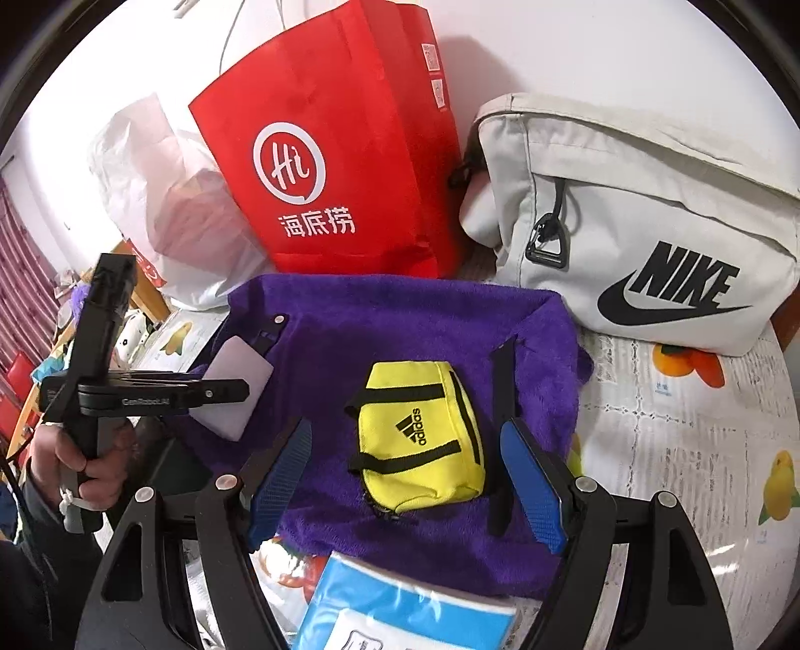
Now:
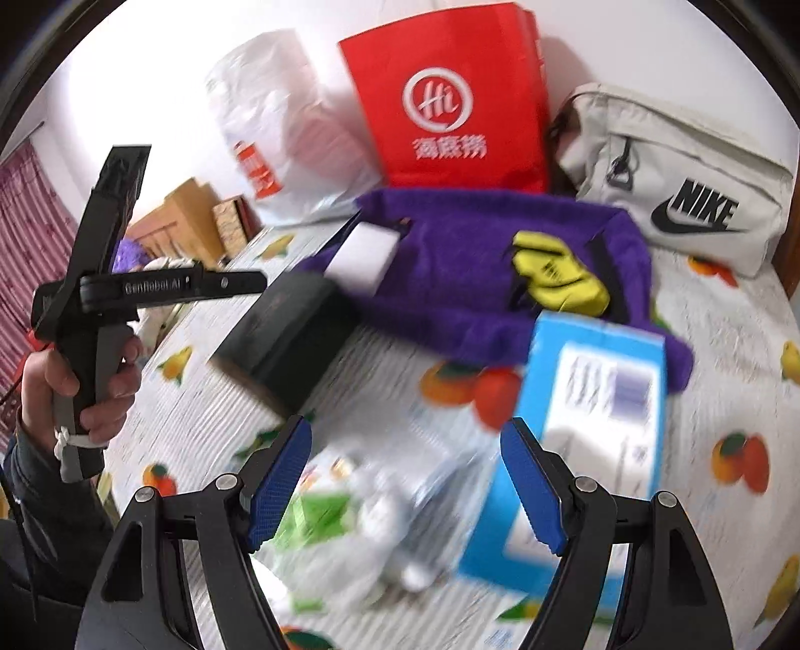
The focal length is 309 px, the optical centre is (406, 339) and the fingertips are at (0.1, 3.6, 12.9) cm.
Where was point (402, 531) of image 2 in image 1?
out of view
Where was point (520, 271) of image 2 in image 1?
[361, 441]
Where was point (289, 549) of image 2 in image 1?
out of view
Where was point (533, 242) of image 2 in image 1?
[393, 379]
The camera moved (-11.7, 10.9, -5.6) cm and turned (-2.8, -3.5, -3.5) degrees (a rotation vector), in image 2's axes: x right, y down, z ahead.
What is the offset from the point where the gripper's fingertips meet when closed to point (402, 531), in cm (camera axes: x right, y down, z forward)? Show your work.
Same point in image 1: out of view, so can't triangulate
Estimated depth: about 15.5 cm
Right of the camera: about -0.2 cm
Down from the camera: about 11.2 cm
Offset = (right, down, depth) - fingertips = (-0.2, 11.2, 15.5) - (0.1, 3.6, 12.9) = (-0.3, 7.6, 2.6) cm
Between the fingers? no
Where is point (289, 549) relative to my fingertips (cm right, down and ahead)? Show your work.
Same point in image 1: out of view, so can't triangulate
Estimated depth: about 13.1 cm
Right of the camera: about -6.4 cm
Down from the camera: about 11.5 cm
Offset = (right, down, depth) - fingertips = (-6.4, 11.5, 13.1) - (0.1, 3.6, 12.9) = (-6.5, 7.9, 0.2) cm
Between the fingers? no
